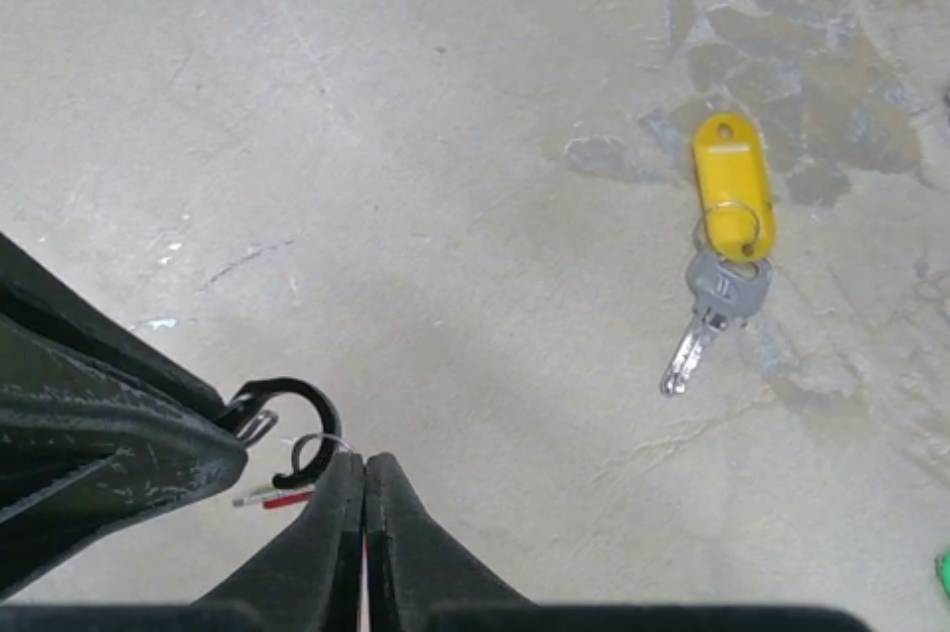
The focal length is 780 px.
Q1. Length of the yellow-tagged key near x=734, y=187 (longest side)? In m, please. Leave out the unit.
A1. 0.049

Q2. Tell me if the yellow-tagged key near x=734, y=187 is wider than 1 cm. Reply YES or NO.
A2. YES.

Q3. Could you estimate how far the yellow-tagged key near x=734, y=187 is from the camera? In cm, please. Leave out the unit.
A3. 24.5

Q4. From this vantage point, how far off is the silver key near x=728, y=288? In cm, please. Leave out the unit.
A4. 24.7

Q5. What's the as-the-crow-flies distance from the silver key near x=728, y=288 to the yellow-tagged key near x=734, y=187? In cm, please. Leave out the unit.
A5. 3.2

